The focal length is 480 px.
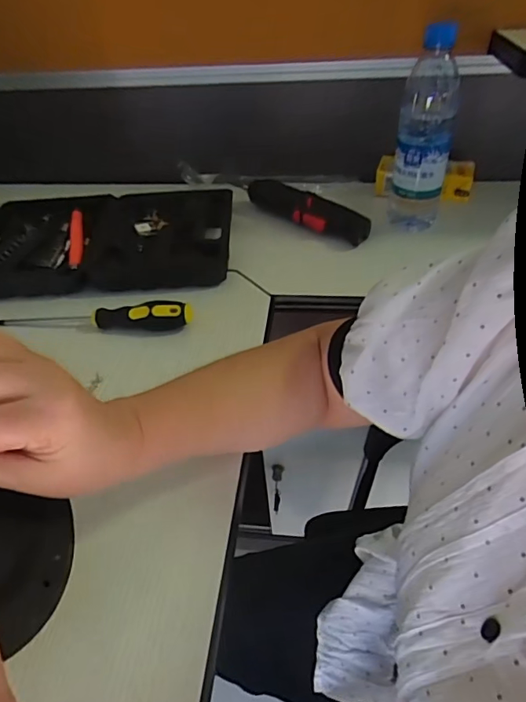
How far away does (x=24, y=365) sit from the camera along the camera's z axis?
24.9 cm

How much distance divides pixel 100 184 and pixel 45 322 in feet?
1.186

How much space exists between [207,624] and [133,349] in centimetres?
28.6

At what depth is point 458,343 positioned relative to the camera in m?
0.283

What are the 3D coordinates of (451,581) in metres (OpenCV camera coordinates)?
(0.103, 0.126, 0.263)

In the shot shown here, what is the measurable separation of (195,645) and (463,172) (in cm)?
66.8

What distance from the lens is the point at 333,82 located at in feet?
2.194

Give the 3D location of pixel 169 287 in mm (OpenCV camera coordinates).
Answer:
(-111, -76, 573)

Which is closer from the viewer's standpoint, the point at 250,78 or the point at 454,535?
the point at 454,535

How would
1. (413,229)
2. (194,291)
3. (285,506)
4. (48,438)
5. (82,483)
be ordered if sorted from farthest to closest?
1. (285,506)
2. (413,229)
3. (194,291)
4. (82,483)
5. (48,438)

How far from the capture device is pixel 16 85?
2.362 ft

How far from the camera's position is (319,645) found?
503mm

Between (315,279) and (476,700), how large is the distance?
44.5 cm

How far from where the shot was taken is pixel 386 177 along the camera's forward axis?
686 mm

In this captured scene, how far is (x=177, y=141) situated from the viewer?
0.752m

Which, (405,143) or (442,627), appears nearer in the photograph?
(442,627)

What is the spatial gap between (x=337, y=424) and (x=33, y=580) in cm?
26.5

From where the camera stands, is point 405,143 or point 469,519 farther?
point 405,143

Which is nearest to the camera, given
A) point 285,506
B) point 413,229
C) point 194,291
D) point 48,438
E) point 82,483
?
point 48,438

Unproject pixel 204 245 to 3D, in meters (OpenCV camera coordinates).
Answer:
(-0.072, -0.130, 0.593)

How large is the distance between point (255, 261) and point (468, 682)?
47.1cm

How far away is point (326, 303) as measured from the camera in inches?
21.76

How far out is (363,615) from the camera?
1.591ft
